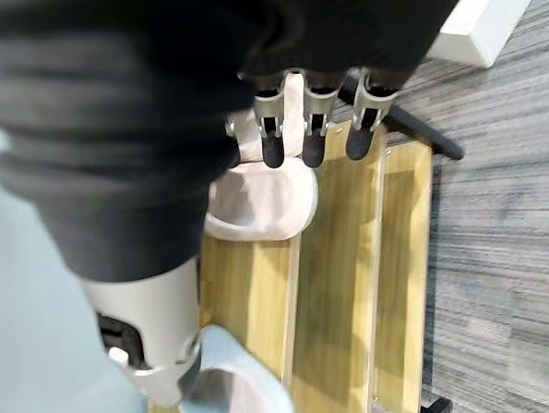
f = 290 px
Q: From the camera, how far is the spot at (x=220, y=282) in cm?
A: 45.6
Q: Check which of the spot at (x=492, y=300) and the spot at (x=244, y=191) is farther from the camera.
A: spot at (x=492, y=300)
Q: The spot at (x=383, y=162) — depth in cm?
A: 47.8
